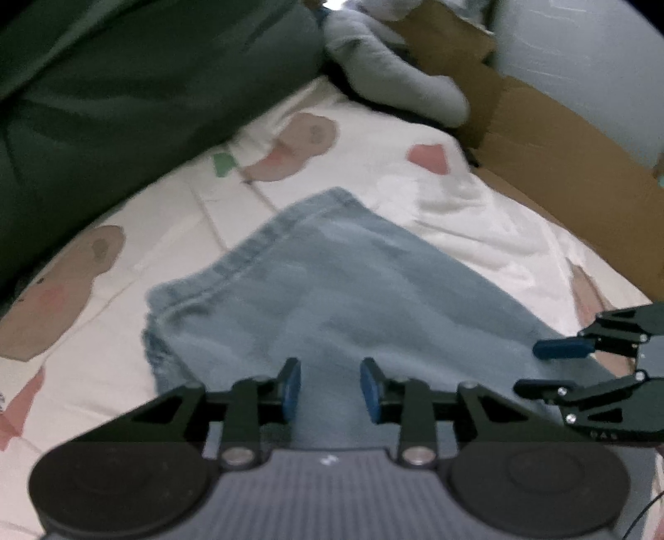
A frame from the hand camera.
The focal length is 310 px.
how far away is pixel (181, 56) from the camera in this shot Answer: Estimated at 24.5 centimetres.
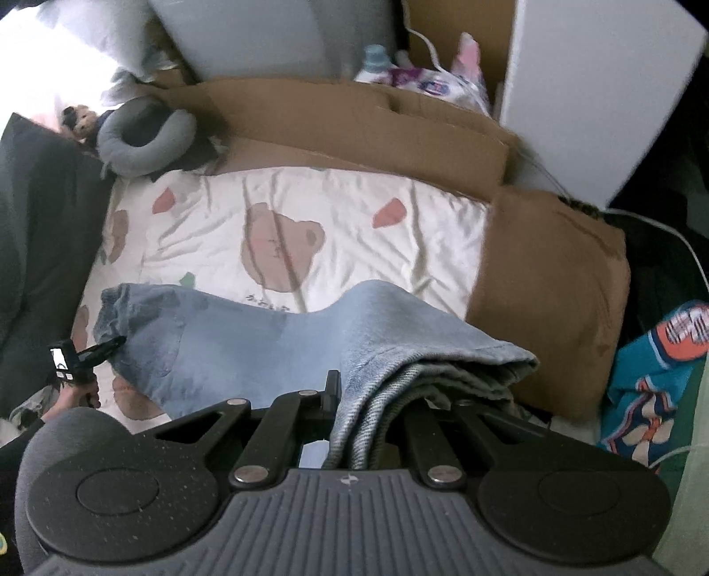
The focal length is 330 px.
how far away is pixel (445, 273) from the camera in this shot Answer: Estimated at 57.0 centimetres.
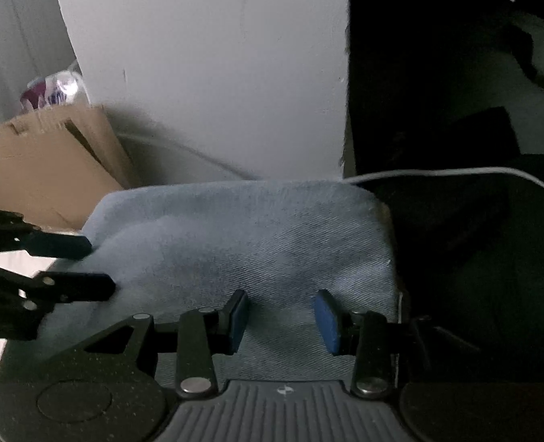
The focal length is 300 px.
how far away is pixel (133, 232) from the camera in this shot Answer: Estimated at 18.6 centimetres.
